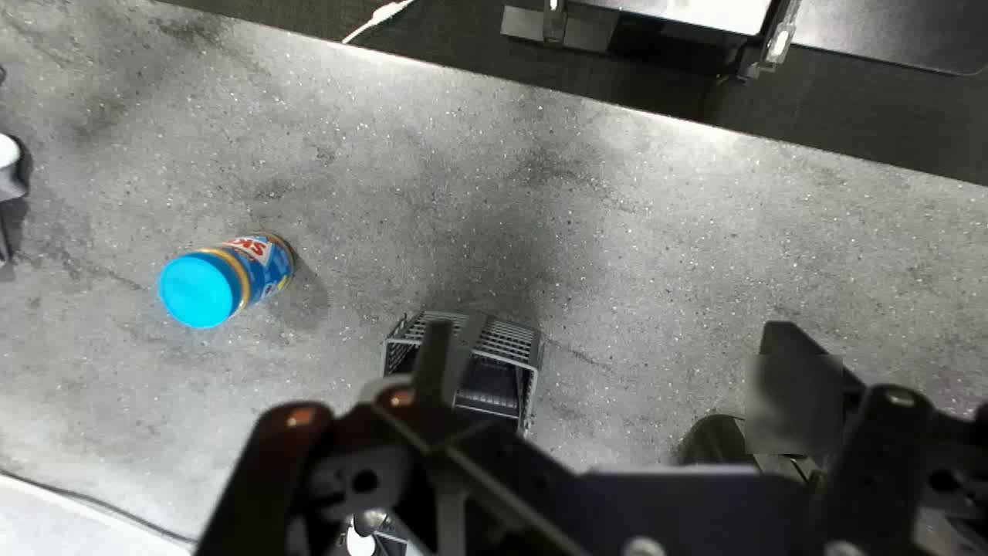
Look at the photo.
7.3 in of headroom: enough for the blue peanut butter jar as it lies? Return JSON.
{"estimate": true}

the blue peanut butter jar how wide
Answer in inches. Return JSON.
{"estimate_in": 2.6}

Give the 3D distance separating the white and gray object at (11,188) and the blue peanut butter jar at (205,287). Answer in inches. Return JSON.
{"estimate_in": 13.8}

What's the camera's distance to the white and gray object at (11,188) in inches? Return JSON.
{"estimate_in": 26.4}

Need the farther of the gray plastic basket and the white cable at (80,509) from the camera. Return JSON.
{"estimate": "white cable"}

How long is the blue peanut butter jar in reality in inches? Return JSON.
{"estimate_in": 5.6}

